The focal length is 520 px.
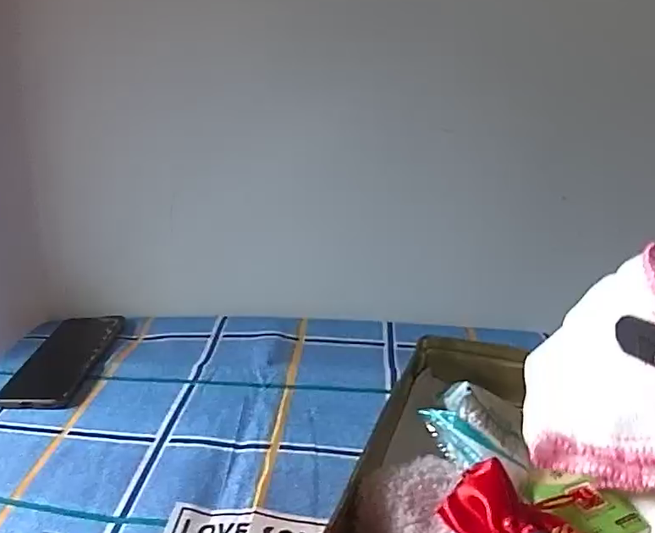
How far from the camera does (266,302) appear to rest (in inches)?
19.76

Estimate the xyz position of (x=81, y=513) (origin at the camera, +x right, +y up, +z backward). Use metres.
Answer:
(-0.142, -0.136, -0.248)

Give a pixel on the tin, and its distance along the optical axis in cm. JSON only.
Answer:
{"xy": [374, 457], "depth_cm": 24.5}

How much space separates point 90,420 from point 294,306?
0.742ft

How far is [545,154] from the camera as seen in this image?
0.440 metres

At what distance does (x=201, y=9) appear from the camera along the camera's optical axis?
42.1 cm

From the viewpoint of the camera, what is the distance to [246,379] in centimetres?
39.5

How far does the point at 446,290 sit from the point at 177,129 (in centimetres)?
29.1

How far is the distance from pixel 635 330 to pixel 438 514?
0.123 metres

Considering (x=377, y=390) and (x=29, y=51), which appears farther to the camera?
(x=29, y=51)

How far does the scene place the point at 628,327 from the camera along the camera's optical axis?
0.206m

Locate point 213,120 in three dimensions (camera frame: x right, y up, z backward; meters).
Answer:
(-0.099, 0.136, -0.453)

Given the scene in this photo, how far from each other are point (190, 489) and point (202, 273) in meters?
0.260

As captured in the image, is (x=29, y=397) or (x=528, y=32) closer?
(x=29, y=397)

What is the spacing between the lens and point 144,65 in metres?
0.438

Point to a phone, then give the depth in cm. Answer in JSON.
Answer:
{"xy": [63, 363], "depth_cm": 40.7}

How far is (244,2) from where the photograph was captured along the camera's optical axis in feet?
1.371

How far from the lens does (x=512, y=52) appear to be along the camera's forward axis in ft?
1.363

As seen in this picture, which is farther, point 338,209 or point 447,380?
point 338,209
